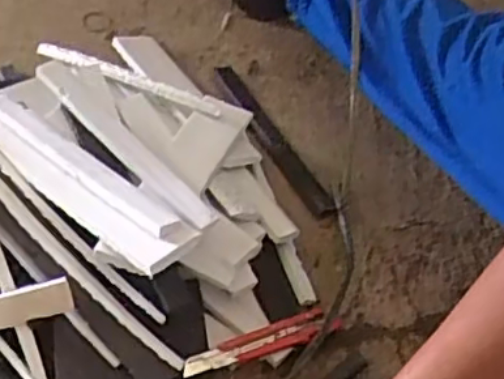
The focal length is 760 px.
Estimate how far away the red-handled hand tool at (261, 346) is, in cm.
78.5
